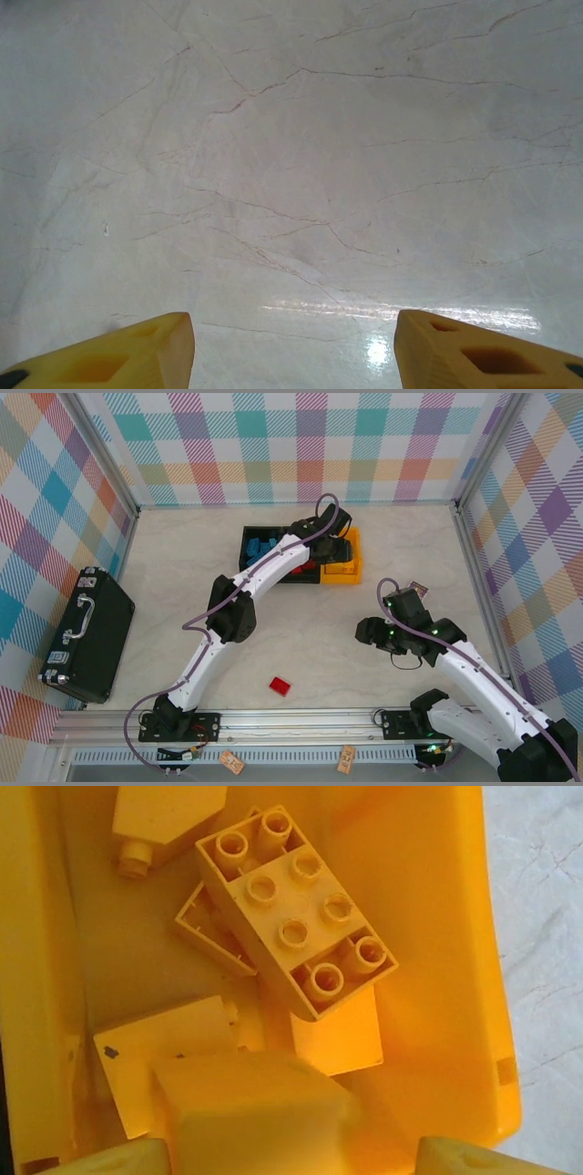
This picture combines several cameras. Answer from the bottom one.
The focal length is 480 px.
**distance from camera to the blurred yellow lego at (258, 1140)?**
about 0.106 m

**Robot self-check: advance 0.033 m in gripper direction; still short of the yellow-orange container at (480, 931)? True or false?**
true

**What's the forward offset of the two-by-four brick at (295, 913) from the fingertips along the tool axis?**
about 0.067 m

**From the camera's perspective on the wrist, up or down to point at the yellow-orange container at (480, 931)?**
up

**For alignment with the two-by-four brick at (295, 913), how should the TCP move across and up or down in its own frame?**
right 0.002 m, then up 0.028 m

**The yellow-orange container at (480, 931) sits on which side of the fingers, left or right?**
right

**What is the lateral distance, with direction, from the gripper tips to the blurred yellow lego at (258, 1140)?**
left 0.007 m

